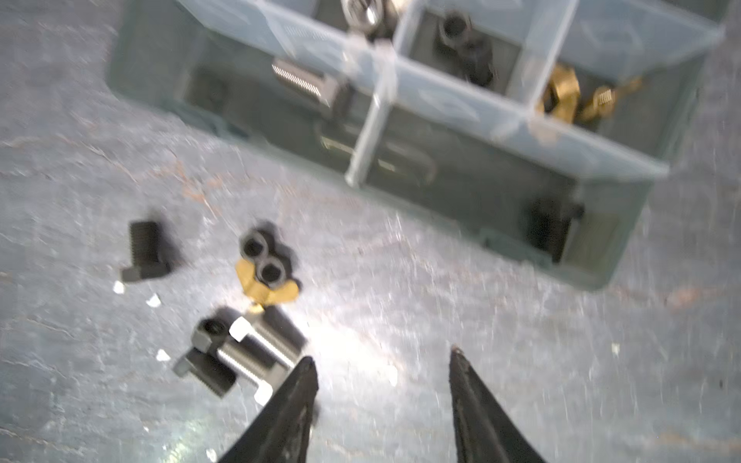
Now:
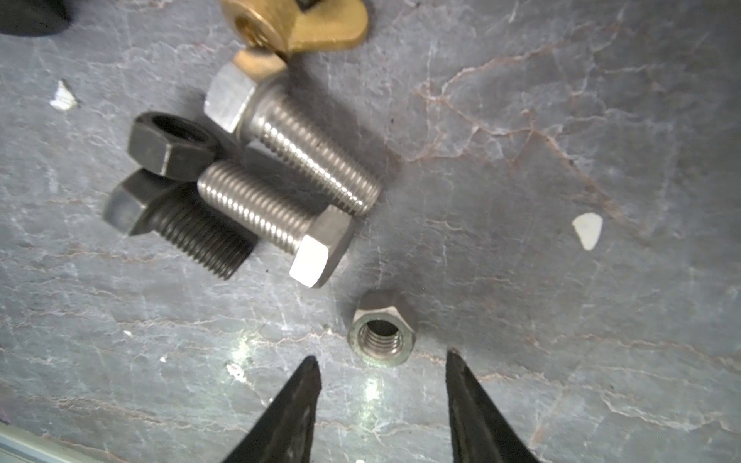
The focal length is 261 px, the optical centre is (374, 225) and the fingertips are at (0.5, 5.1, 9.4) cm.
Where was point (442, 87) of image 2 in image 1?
[328, 312]
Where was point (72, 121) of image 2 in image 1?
[155, 311]
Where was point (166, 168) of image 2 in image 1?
[207, 349]
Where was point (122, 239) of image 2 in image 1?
[163, 370]
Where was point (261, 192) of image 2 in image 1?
[247, 356]
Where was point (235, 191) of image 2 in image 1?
[234, 355]
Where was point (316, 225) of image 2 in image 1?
[269, 376]
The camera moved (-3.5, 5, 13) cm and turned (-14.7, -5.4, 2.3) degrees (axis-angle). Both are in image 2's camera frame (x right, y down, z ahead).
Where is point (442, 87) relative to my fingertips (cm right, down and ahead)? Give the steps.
Same point in image 1: (328, 312)
Lens distortion: small, but non-square pixels can throw off triangulation
Estimated depth ≈ 8.0 cm
Right of the camera ≈ 2.1 cm
Down from the camera ≈ -3.9 cm
Offset = (right, down, depth) − fingertips = (2.1, -3.9, 8.0) − (0.5, 5.1, 9.4) = (1.6, -9.0, -1.4) cm
Between the fingers? no
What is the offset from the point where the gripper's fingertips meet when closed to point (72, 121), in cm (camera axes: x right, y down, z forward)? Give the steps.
Same point in image 1: (155, 311)
Lens distortion: small
Without the rotation = (155, 311) rotated by (14.7, 5.4, -2.3) degrees = (205, 245)
Disparity in x = 205 − 72 = 133 px
Pixels from centre = 205 − 374 = -169 px
Depth = (focal length × move right − pixels from centre × move ahead) / disparity = (261 × (-3.5) − (-169) × 13) / 133 = (-913.5 − (-2197)) / 133 = 1283.5 / 133 = 9.7 cm
Right of the camera ≈ -11.3 cm
Down from the camera ≈ -3.6 cm
Offset = (right, down, depth) − fingertips = (-11.3, -3.6, 9.7) − (0.5, 5.1, 9.4) = (-11.8, -8.7, 0.3) cm
Between the fingers? no
